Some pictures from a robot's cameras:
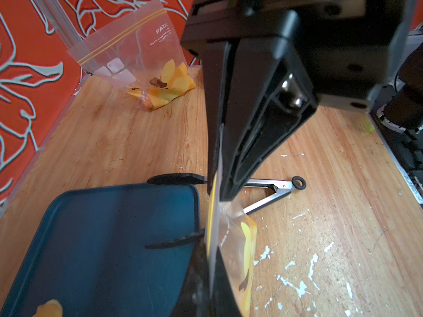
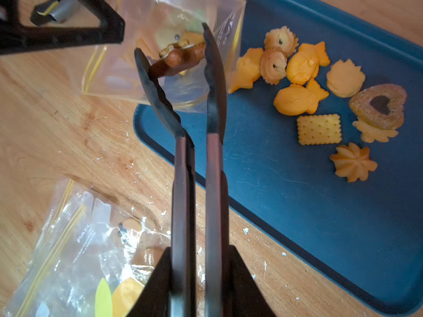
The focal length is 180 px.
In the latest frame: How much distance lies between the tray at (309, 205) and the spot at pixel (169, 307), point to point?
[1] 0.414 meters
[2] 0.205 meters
[2]
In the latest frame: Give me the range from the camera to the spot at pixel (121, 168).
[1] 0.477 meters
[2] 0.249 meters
[2]
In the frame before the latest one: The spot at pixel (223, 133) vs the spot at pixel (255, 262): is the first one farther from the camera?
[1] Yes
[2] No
[2]
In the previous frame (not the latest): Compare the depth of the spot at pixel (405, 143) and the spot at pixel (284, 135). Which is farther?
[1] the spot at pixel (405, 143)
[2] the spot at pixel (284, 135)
[1]
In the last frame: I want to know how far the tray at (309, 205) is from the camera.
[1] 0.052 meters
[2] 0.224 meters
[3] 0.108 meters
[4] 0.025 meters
[2]
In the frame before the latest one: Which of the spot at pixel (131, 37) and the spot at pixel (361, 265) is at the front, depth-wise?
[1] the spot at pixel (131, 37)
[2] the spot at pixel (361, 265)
[2]
